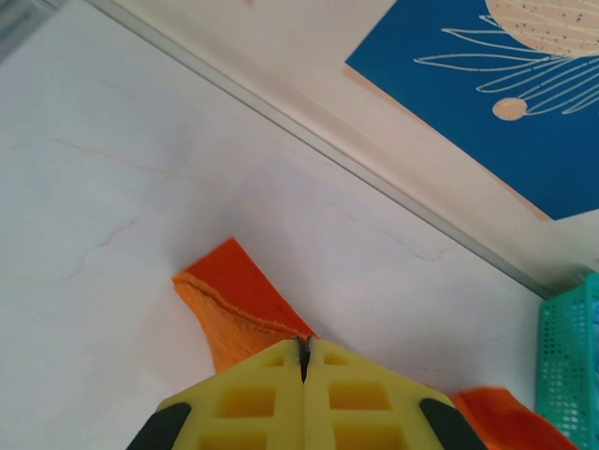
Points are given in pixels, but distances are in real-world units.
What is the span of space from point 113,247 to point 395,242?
1.306 ft

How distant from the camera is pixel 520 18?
0.35 meters

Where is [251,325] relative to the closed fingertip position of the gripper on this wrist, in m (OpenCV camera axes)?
(-0.055, 0.076, 0.311)

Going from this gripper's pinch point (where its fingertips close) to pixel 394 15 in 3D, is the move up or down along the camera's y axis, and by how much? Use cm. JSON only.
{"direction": "up", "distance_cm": 25.7}

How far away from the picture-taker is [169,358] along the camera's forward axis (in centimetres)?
39.2

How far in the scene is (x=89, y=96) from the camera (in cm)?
43.2

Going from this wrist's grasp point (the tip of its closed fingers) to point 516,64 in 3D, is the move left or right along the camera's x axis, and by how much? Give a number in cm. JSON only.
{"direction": "right", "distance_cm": 23.0}

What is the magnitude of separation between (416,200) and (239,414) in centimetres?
59.6

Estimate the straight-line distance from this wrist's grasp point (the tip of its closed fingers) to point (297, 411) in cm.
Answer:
3.3

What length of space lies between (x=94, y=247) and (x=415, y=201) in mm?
478

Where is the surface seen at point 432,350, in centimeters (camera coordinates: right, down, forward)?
(20.1, 19.0, 55.5)

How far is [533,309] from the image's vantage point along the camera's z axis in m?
0.69

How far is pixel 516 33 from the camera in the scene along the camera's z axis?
14.32 inches

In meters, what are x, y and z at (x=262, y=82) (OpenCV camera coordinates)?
(-0.054, -0.202, 0.525)

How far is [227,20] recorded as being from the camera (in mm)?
457

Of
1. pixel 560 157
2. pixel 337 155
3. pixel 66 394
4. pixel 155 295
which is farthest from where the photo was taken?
pixel 337 155

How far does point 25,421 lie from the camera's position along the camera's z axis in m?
0.33

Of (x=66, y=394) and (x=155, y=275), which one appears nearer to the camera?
(x=66, y=394)

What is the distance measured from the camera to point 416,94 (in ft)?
1.52

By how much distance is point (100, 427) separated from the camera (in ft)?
1.14

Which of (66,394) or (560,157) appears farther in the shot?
(560,157)

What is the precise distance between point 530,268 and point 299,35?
0.59 metres

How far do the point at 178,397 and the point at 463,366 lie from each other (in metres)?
0.61

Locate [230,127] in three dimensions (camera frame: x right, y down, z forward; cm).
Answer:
(-9.5, -13.4, 50.6)

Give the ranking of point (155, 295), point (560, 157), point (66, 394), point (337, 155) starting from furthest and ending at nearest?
point (337, 155), point (560, 157), point (155, 295), point (66, 394)

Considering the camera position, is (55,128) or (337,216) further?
(337,216)

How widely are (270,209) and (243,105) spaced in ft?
0.52
